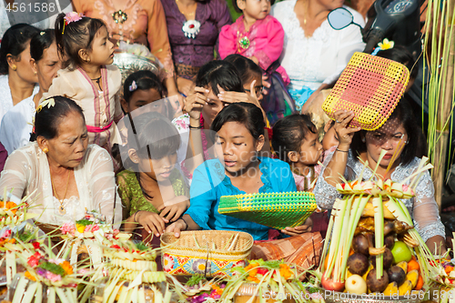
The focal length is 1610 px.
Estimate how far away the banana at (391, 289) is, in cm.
452.6
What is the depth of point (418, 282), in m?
4.562
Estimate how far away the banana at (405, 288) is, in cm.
453.7
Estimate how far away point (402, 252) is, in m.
4.575
